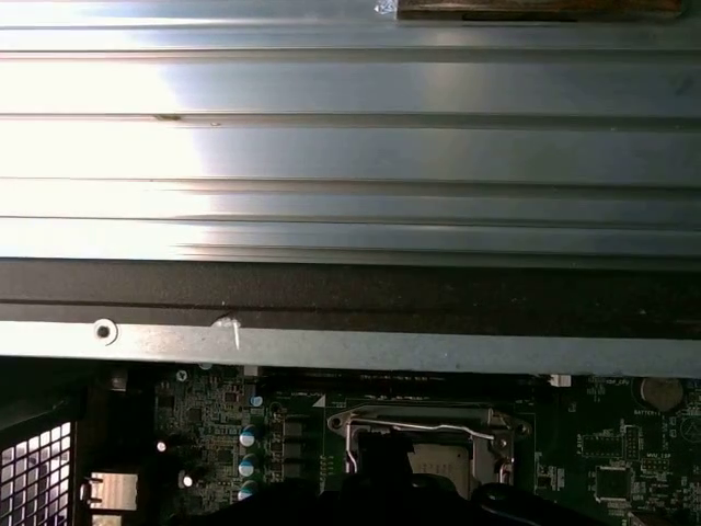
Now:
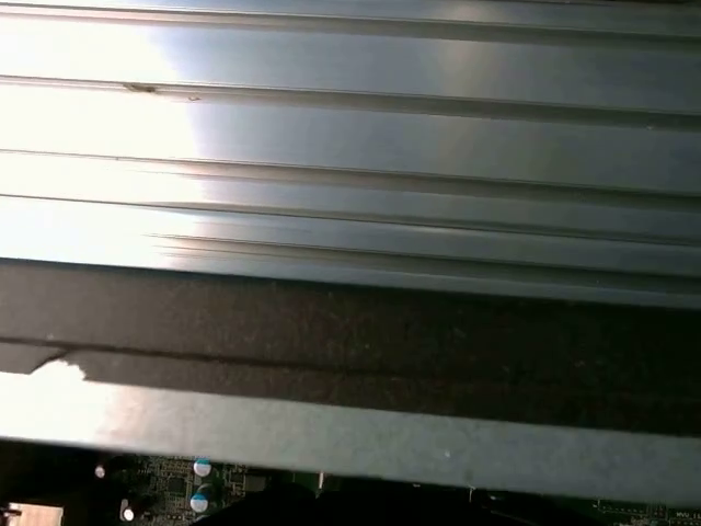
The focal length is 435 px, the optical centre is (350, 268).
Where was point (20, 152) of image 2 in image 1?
[66, 179]
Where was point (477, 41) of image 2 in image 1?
[458, 62]
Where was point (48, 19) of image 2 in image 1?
[86, 63]
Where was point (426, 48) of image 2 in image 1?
[415, 71]
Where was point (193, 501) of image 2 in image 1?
[241, 467]
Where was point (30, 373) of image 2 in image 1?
[208, 325]
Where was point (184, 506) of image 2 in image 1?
[232, 474]
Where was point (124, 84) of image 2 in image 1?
[153, 115]
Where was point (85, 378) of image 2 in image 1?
[241, 326]
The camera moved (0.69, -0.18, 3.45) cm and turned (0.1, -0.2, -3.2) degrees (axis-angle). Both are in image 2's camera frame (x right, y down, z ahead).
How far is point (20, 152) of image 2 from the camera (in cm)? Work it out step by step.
Same point in image 1: (66, 179)
Lens distortion: small
Without the rotation = (66, 179) rotated by (-0.1, 0.2, 3.2) degrees = (74, 164)
Shift in x = 74 - 20 = 54 px
Pixels from centre = 74 - 350 = -276 px
Depth = (focal length × move right - pixels from centre × move ahead) / shift = (435 × 0.69 - (-276) × 3.45) / 54 = (300.15 - (-952.2)) / 54 = 1252.35 / 54 = 23.2 cm
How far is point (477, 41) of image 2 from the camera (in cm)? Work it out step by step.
Same point in image 1: (458, 62)
Lens distortion: small
Without the rotation = (458, 62) rotated by (-0.1, 0.2, 3.2) degrees = (471, 69)
Shift in y = 69 - 41 = 28 px
Pixels from centre = 69 - 268 = -199 px
Depth = (focal length × move down - pixels from centre × move ahead) / shift = (435 × (-0.18) - (-199) × 3.45) / 28 = (-78.3 - (-686.55)) / 28 = 608.25 / 28 = 21.7 cm
